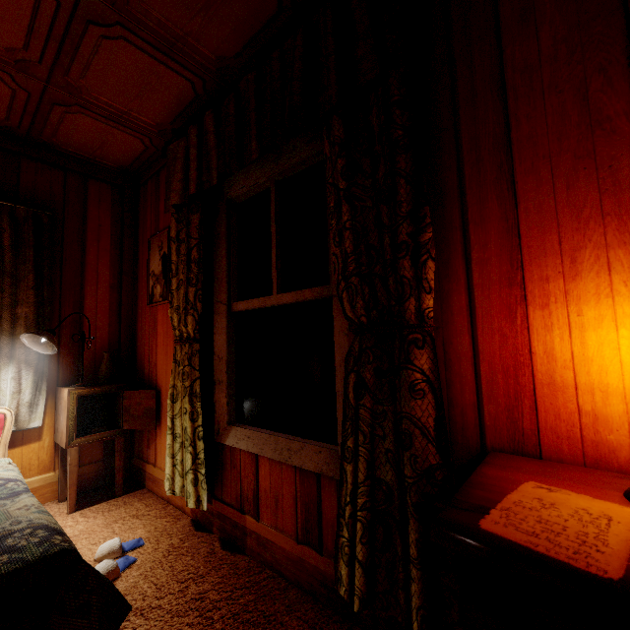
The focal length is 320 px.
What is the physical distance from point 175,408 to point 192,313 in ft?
2.15

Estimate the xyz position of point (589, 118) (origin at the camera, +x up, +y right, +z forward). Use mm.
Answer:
(570, 796, 915)

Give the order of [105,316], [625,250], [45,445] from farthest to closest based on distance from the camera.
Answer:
1. [105,316]
2. [45,445]
3. [625,250]

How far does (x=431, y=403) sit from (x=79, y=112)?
9.92 ft

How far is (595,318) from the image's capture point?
0.89m

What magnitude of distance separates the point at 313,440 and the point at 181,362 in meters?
1.11

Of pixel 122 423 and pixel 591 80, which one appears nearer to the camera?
pixel 591 80

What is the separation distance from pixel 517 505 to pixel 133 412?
9.05 ft

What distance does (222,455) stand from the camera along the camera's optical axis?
6.58 ft

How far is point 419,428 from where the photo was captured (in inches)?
40.4

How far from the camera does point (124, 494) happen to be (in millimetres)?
2609

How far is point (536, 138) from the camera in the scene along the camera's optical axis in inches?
39.2

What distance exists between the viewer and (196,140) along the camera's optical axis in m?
1.99

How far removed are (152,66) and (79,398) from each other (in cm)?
254

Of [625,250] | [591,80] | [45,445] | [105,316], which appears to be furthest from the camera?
[105,316]

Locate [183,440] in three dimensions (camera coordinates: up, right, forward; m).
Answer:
(-0.81, -0.85, 2.04)

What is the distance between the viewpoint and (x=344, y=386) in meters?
1.27

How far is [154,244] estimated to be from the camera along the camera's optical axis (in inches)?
111

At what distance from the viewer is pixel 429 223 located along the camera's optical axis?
1.07m

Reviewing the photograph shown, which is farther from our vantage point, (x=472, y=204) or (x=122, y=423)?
(x=122, y=423)

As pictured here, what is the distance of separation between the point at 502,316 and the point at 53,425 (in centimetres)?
329

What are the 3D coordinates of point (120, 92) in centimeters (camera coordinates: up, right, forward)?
(151, -131, 213)

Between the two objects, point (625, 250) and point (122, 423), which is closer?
point (625, 250)
